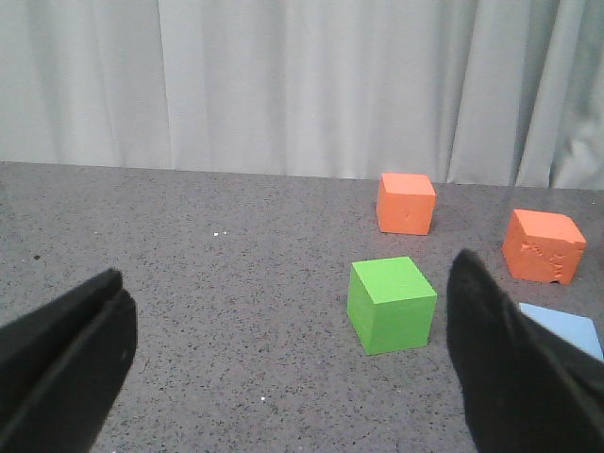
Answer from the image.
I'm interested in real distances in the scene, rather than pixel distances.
Quick check: how far is the point at <439, 254> from the point at <336, 110>? Answer: 26.8 cm
Distance between the point at <356, 201> and the point at <302, 326> please Answer: 27.1 cm
For this image, determine the depth of the point at <101, 213>. Answer: 62.6 cm
From the camera's point of view, is the point at <336, 110> more than 30 cm away? Return a boolean. Answer: true
Tell me the distance from the viewpoint to the point at <562, 401>. Answer: 6.7 cm
